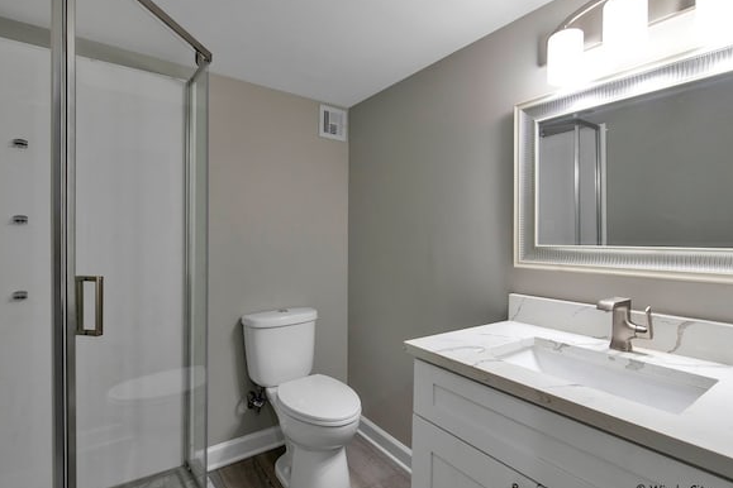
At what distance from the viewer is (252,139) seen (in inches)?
80.4

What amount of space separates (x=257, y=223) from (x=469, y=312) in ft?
4.04

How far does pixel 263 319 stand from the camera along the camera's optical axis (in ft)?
6.28

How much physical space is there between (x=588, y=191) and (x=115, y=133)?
176 cm

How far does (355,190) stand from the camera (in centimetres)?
236

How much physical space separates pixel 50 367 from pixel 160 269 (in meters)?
0.52

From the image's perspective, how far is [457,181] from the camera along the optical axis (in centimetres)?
173

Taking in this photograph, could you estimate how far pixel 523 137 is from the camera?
1459 millimetres

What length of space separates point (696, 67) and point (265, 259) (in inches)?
75.2

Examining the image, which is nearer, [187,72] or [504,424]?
[504,424]

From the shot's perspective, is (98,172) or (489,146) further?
(489,146)

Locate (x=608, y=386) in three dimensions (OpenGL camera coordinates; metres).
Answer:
(0.69, -0.41, -1.07)

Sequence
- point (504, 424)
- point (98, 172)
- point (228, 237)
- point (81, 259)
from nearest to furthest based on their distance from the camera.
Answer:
point (504, 424) → point (81, 259) → point (98, 172) → point (228, 237)

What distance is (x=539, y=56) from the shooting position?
1426 mm

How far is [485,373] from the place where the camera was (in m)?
0.91

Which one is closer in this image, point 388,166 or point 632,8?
point 632,8

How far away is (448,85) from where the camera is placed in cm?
177

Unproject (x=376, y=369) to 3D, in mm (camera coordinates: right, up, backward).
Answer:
(56, -751, -2172)

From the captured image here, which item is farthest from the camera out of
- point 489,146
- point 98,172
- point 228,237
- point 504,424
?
point 228,237

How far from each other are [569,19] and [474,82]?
1.46 ft

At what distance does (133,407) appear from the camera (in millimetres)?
1467

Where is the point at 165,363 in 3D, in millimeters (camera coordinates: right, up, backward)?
(-903, -535, -1591)

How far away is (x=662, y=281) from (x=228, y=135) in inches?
77.2
